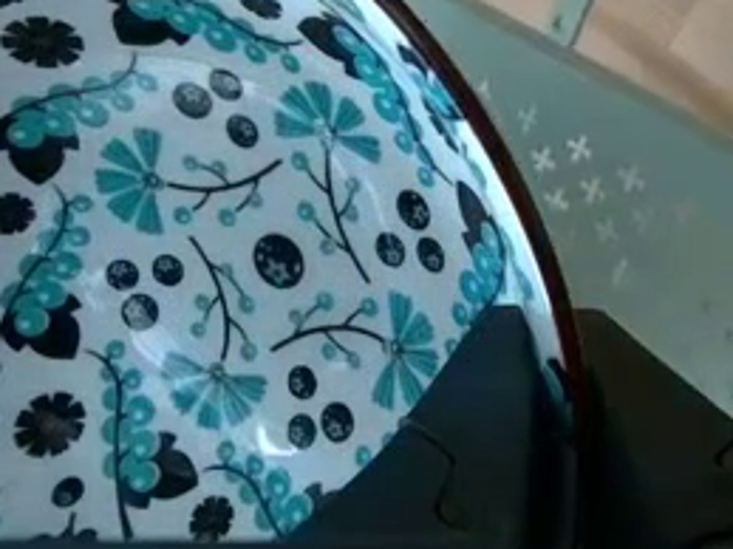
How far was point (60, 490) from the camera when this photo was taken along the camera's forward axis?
167 mm

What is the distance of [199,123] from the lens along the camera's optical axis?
5.95 inches

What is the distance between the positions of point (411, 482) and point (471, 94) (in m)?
0.04

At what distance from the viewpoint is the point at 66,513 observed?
0.17 meters

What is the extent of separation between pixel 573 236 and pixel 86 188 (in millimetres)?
131

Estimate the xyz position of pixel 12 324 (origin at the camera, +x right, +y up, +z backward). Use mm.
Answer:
(-61, -8, -168)

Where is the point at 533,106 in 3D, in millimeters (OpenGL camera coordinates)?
(45, 45, -241)

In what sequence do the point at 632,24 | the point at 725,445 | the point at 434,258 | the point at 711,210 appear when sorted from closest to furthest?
the point at 725,445 < the point at 434,258 < the point at 711,210 < the point at 632,24

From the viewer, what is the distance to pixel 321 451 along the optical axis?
154 millimetres

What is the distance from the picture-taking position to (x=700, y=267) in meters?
0.22

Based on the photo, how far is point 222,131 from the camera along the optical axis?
0.15 meters

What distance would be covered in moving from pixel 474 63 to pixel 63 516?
154 millimetres

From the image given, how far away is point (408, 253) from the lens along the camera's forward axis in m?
0.14

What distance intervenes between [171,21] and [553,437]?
0.288ft

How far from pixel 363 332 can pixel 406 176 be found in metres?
0.03

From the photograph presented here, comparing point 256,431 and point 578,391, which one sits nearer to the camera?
point 578,391

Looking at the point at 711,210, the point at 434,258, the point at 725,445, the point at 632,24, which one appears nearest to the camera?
the point at 725,445

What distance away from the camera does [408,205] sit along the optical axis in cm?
13.3

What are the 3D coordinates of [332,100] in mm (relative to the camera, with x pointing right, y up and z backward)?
(-5, 26, -135)

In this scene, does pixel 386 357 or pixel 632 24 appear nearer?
pixel 386 357

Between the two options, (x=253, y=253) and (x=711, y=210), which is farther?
(x=711, y=210)

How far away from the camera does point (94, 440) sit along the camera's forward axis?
6.60 inches

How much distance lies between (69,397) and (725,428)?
125mm
